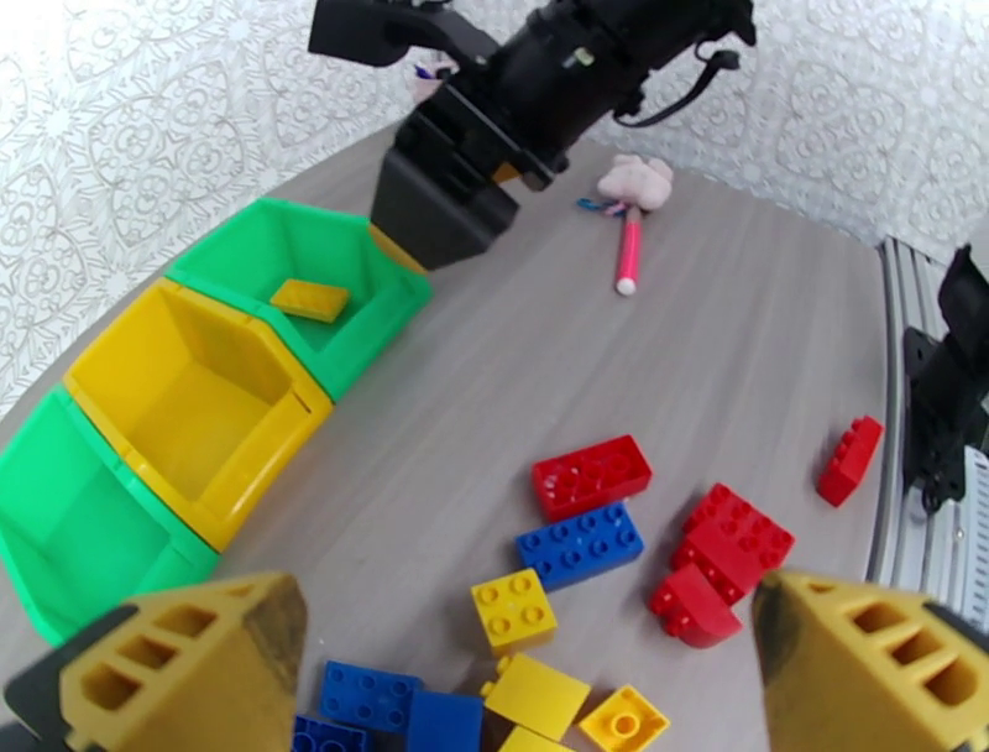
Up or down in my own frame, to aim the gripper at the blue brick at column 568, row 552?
The gripper should go down.

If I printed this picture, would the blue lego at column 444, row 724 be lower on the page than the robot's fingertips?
Yes.

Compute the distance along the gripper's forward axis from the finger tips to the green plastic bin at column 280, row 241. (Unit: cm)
About 35.7 centimetres, forward only.

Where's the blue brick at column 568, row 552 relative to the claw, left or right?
Right, I think.

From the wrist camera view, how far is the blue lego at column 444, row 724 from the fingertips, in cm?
Looks like 14.9 centimetres.

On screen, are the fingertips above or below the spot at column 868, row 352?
The fingertips appear below the spot at column 868, row 352 in the 2D image.

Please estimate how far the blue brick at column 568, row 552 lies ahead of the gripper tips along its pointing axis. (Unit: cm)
Estimated 12.1 centimetres.

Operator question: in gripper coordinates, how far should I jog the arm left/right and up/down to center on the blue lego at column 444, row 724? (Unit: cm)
Shift 3.4 centimetres to the left and 14.2 centimetres down.

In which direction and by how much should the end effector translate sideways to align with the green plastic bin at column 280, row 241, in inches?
Around 8.2 inches to the left.

